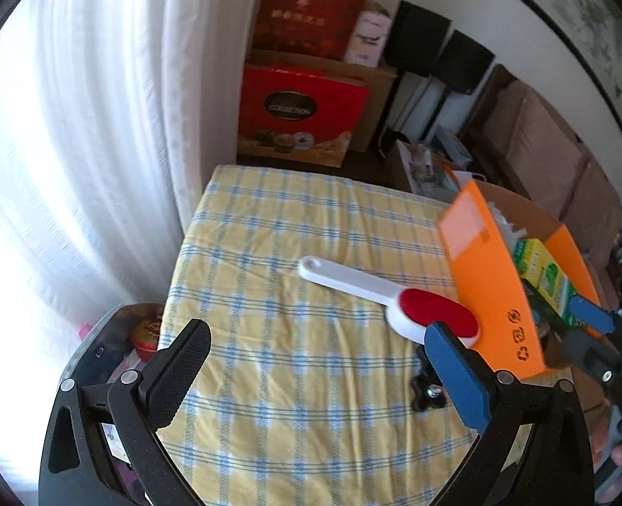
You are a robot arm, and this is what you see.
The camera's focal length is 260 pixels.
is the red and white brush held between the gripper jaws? No, it's lying on the table.
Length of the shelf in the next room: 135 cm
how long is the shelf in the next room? The shelf in the next room is 135 cm long.
Find the depth of the yellow checked tablecloth at x=302, y=398. (Unit: m) 0.185
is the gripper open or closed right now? The gripper is open, with its jaws wide apart.
How far are point x=437, y=92 and point x=421, y=332 from each other? (Unit: m) 1.030
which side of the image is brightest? The left side is brightest, where light comes through the white curtain.
what is distance between the yellow checked tablecloth at x=302, y=398 and the orange cardboard box at x=494, y=297
(Unit: m) 0.210
Camera distance of point x=502, y=81? (Unit: m) 0.680
